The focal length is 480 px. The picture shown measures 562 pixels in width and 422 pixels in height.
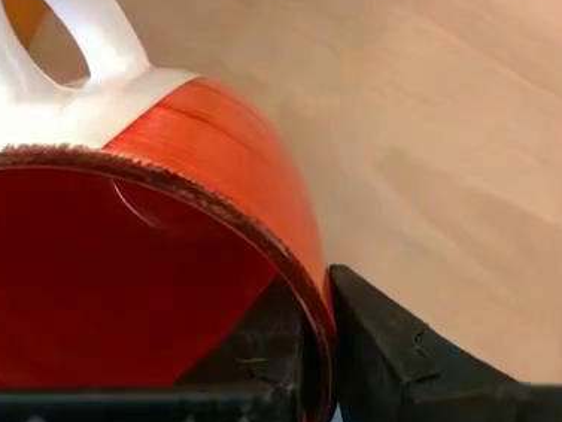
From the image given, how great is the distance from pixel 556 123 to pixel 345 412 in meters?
0.198

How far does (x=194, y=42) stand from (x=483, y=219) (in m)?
0.153

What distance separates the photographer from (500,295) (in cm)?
22.3

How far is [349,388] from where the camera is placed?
0.082 metres

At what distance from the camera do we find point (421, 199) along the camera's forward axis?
0.219 meters

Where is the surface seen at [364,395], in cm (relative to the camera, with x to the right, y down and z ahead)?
(1.3, 2.8, 7.3)

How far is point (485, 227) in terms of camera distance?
0.222 m

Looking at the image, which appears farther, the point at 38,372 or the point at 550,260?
the point at 550,260

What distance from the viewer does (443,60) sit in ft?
0.722

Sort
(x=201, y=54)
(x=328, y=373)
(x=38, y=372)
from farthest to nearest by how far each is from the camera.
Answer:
(x=201, y=54) > (x=38, y=372) > (x=328, y=373)

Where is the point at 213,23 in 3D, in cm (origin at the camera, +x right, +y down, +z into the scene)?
(-3.0, -8.3, 21.0)

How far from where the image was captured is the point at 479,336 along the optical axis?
22.2 cm

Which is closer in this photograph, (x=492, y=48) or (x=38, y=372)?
(x=38, y=372)

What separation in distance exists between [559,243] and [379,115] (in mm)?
104

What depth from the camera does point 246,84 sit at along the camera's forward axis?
21.1 cm

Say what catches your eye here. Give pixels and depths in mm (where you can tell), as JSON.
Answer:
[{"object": "red mug", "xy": [75, 272], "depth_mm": 132}, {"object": "white handle", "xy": [15, 33]}]

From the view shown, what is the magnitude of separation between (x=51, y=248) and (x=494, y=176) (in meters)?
0.187

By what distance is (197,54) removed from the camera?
0.209 meters
